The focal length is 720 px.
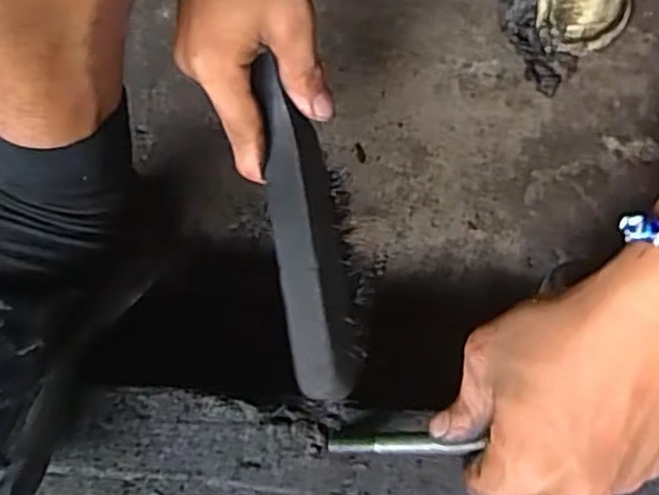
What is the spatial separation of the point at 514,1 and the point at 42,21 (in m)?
0.398

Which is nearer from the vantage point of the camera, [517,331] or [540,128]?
[517,331]

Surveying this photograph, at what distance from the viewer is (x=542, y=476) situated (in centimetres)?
26.9

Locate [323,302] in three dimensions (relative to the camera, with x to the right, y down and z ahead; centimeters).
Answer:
(-0.3, 2.9, 37.3)

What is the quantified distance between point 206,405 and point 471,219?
0.800 ft

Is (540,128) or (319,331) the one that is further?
(540,128)

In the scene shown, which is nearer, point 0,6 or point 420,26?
point 0,6

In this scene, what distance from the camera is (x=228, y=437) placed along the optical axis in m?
0.378

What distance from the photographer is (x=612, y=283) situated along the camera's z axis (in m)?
0.266

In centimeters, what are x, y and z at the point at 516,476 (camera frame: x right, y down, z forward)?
(7.1, 8.7, 27.5)

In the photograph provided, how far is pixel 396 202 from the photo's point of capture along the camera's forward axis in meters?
0.523

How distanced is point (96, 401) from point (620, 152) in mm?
410

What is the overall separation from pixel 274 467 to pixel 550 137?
12.81 inches

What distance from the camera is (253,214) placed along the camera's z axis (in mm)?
512

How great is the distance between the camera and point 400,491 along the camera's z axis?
1.234 ft

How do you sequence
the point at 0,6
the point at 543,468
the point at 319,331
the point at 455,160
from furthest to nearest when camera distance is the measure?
the point at 455,160 → the point at 319,331 → the point at 543,468 → the point at 0,6

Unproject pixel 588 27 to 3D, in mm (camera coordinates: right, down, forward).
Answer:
(196, -166, 549)

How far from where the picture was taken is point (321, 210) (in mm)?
384

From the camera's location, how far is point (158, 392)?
384 mm

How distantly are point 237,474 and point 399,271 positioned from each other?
0.194 m

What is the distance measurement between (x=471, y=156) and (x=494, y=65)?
0.079 m

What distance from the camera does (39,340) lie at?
33.3 centimetres

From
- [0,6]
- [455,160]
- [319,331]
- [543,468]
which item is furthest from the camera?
[455,160]
